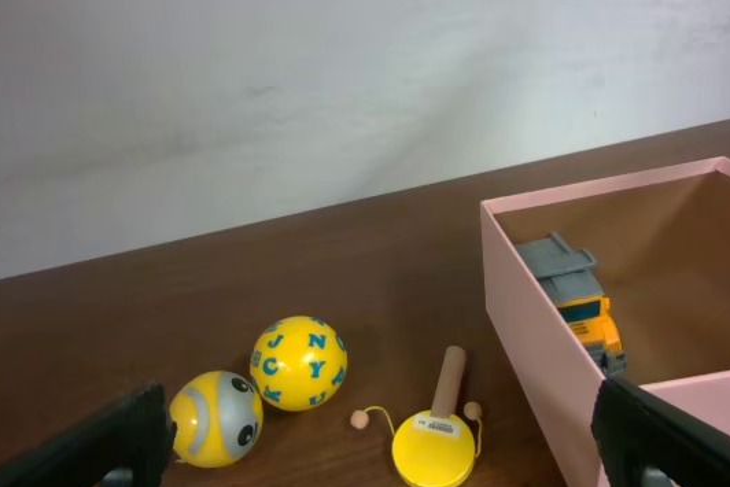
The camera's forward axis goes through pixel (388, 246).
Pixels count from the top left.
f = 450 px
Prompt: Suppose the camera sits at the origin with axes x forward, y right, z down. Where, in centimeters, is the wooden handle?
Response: (31.4, 4.7, 8.0)

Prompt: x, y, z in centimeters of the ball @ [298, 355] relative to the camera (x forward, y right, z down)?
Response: (28.1, -5.6, 6.9)

